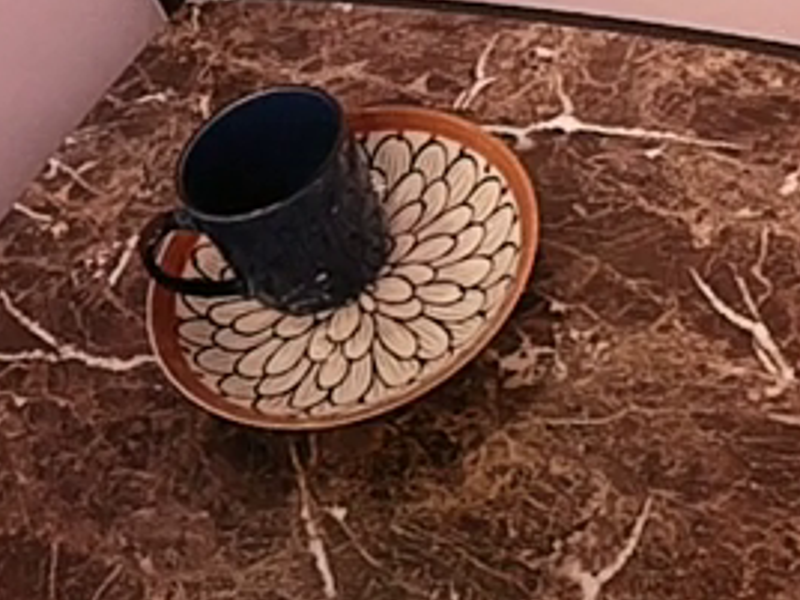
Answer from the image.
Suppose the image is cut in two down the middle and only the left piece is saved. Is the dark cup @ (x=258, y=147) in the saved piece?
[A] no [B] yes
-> [B]
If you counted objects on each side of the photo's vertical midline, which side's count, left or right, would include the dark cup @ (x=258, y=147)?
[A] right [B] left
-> [B]
